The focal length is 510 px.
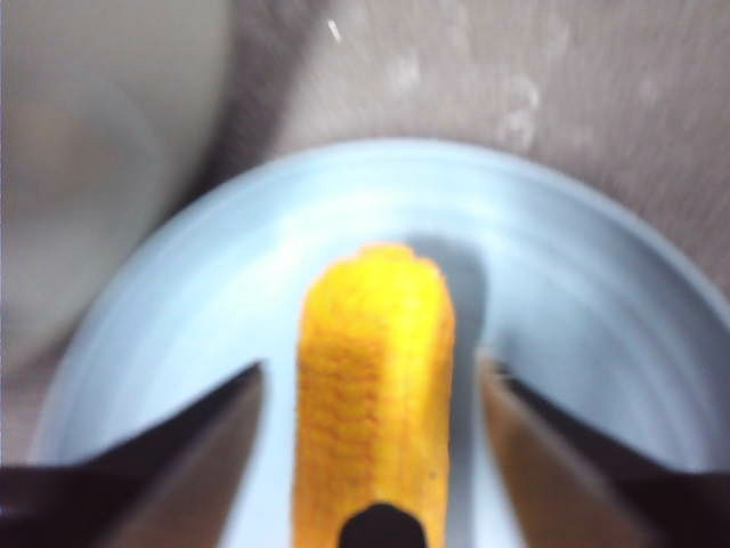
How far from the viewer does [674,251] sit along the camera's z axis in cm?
12.4

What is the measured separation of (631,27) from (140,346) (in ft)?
0.612

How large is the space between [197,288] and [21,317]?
1.89 inches

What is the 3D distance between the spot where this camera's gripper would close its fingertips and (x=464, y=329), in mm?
34

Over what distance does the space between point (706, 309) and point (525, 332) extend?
0.044 m

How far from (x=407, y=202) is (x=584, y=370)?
2.71 inches

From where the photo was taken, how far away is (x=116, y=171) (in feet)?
0.483

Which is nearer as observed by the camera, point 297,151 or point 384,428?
point 384,428

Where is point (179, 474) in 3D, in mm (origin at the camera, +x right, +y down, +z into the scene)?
(-32, 33, 85)

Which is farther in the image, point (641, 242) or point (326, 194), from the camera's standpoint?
point (326, 194)

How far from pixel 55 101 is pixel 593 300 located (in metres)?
0.174

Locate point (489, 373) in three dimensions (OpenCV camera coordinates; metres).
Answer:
(0.028, 0.024, 0.123)

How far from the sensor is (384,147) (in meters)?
0.150

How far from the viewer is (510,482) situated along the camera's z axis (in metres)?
0.112

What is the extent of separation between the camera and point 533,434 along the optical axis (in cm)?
10.0

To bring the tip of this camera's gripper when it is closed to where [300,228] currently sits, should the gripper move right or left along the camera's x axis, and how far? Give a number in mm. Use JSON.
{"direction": "left", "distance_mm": 23}

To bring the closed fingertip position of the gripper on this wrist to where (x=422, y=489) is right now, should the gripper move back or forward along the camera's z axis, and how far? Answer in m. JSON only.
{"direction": "back", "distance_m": 0.018}

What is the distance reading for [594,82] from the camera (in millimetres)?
163

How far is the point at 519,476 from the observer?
4.24 inches

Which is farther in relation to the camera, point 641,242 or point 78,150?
point 78,150

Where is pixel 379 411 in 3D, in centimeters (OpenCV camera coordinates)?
(0.1, 3.2, 11.6)

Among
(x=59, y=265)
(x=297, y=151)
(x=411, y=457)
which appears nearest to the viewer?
(x=411, y=457)

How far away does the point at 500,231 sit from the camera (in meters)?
0.150

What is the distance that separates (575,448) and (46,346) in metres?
0.157

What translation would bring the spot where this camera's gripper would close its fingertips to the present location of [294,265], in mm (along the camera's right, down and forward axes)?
(-26, -28, 33)

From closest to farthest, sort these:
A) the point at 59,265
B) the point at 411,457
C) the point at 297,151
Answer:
the point at 411,457 < the point at 59,265 < the point at 297,151

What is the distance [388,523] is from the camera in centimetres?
9.1
